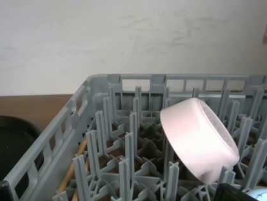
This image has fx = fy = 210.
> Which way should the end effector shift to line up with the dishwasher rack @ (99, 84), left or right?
left
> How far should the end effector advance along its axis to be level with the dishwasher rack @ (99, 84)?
approximately 390mm
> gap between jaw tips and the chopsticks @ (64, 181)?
approximately 228mm
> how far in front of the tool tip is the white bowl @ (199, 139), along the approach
approximately 139mm
